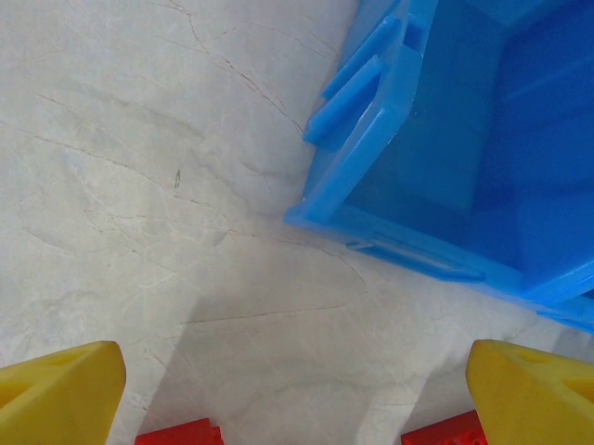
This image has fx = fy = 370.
Operator: To swap the places of the red block seen at (460, 430) and the red lego seen at (184, 431), which way in the image must the red lego seen at (184, 431) move, right or left?
Robot: right
Operator: If a finger tracing straight across the picture must touch the red lego seen at (184, 431) before the red block seen at (460, 430), does it start from the right or left?
Robot: left
